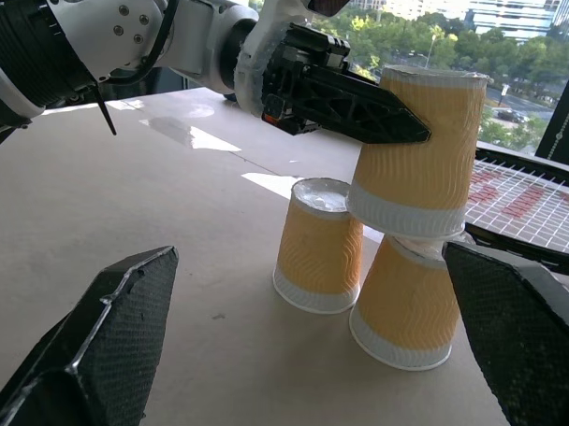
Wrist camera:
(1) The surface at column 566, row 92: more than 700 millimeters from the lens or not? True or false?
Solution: true
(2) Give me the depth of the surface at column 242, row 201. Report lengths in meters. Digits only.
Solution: 0.416
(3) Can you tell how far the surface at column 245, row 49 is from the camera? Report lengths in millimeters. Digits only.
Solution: 226
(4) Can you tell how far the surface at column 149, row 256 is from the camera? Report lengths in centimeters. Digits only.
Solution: 8.4
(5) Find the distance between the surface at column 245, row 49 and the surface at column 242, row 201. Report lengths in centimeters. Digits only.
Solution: 21.0
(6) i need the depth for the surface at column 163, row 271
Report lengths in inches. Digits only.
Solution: 3.4
